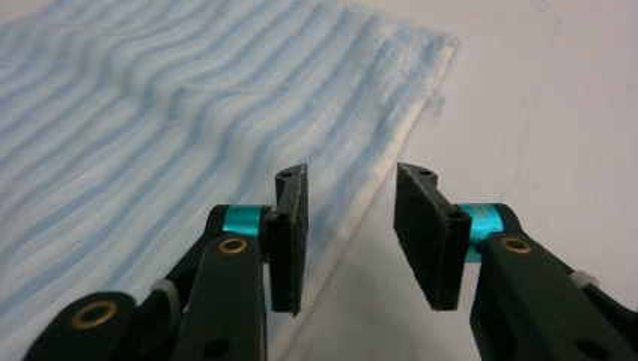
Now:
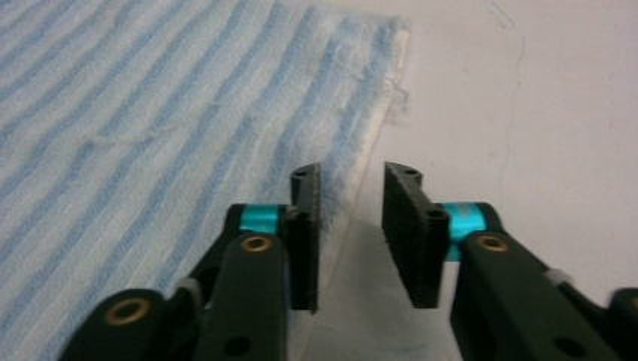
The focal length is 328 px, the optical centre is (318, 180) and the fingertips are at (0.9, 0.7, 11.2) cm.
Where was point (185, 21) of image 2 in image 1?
[271, 17]
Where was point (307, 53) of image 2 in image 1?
[364, 51]
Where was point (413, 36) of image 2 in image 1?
[457, 51]
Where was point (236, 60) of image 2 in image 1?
[307, 53]
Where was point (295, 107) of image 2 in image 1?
[347, 98]
